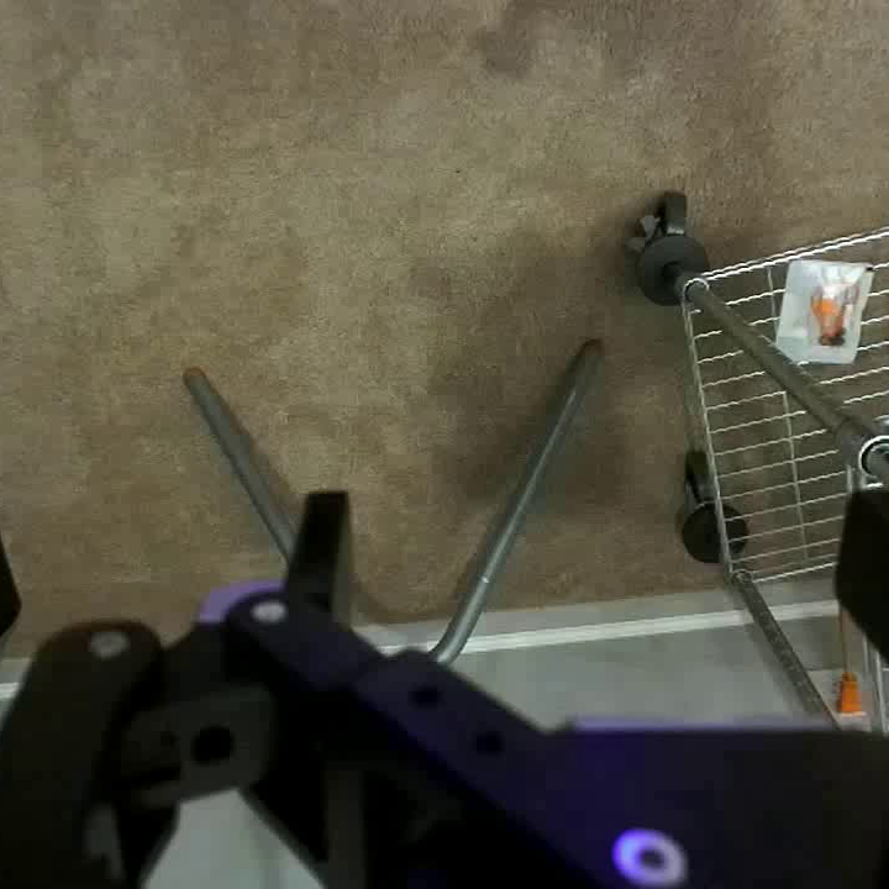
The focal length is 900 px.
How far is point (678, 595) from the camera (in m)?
1.41
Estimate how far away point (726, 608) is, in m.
1.38
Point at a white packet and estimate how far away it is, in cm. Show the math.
Position in the image: (822, 313)
Endpoints: (780, 303), (862, 320)
Span in the image = √((862 − 780)² + (320 − 303)²) = 84 px
Actual span ≈ 9.2 cm
Depth = focal length × actual span / span in the image = 900 × 9.2 / 84 = 98.6 cm
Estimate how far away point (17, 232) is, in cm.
121.5
